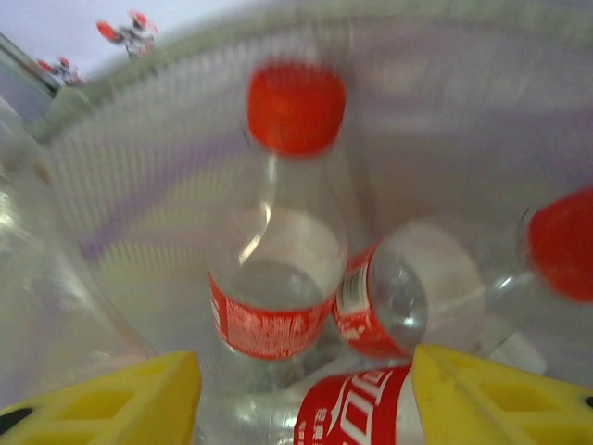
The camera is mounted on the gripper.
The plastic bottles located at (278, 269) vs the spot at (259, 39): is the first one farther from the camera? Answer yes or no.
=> Yes.
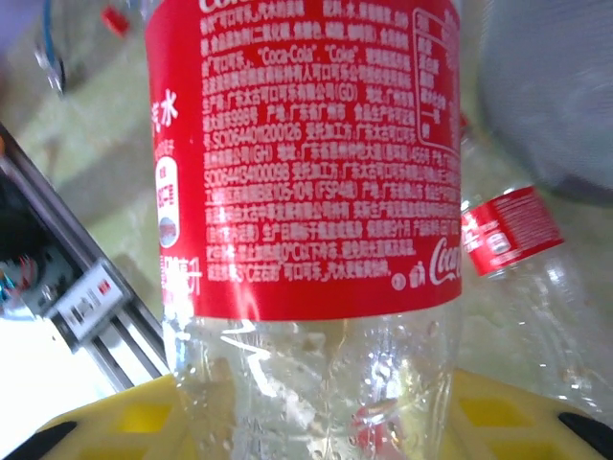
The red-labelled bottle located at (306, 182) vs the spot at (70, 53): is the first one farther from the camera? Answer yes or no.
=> No.
